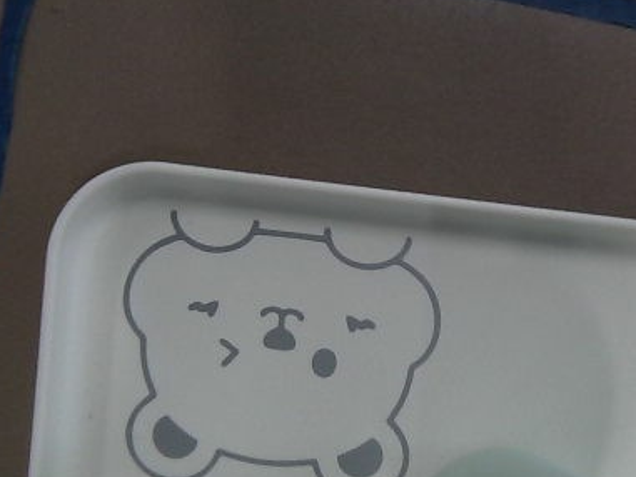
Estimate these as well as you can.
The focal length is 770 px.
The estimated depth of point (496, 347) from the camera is 10 in.
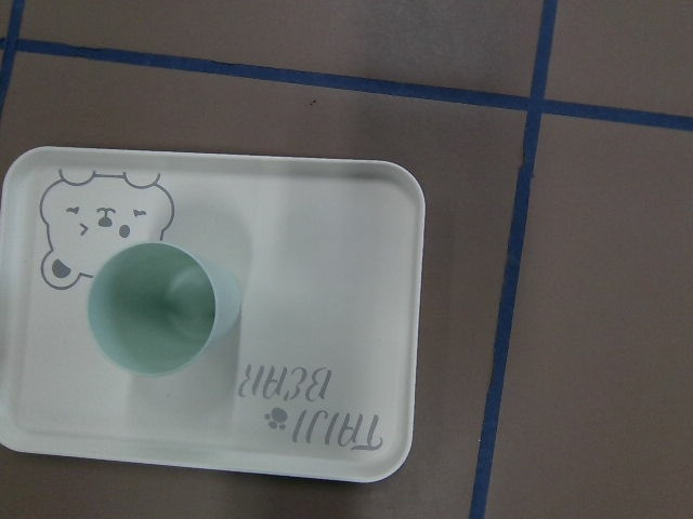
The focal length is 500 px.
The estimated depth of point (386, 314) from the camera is 14 in.
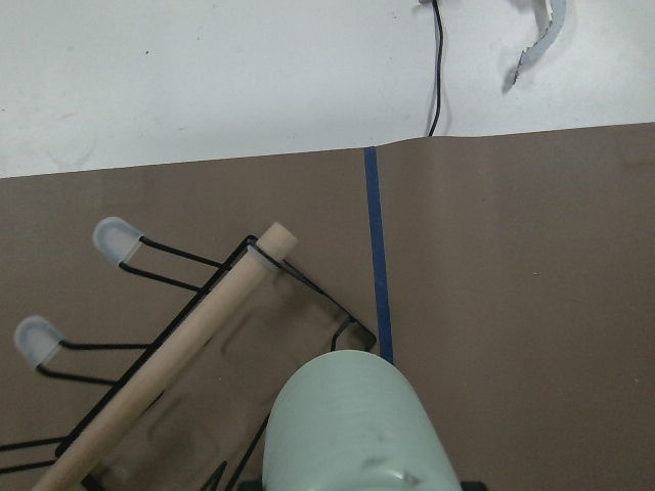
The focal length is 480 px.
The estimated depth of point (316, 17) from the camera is 21 in.
